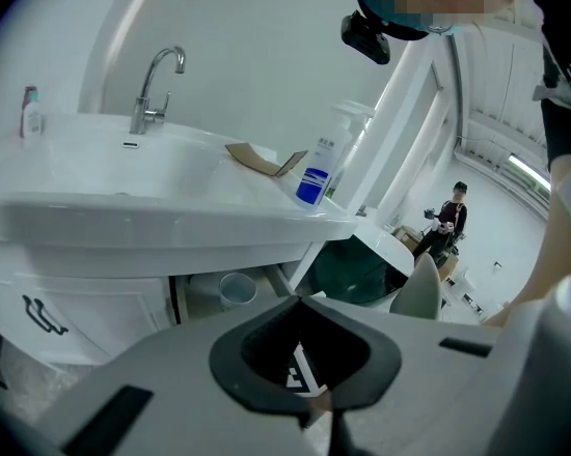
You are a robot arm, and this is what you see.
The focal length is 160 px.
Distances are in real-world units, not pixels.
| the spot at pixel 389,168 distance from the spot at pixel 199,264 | 2181 mm |
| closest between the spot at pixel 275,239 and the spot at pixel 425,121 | The spot at pixel 275,239 |
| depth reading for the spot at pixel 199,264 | 237 mm |
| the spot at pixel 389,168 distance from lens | 1637 mm |
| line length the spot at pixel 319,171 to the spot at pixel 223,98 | 607 mm |
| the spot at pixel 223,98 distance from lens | 533 mm |
